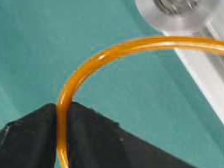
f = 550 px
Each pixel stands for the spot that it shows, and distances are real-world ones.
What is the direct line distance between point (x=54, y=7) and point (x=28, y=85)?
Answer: About 4.3 cm.
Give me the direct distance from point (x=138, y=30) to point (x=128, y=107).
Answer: About 3.9 cm.
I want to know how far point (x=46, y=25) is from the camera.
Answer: About 28.0 cm.
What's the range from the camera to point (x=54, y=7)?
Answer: About 27.8 cm.
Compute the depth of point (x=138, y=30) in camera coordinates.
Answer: About 27.3 cm.
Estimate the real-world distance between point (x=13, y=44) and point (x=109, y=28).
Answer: About 5.1 cm.
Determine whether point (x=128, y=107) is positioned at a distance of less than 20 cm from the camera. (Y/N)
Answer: N.
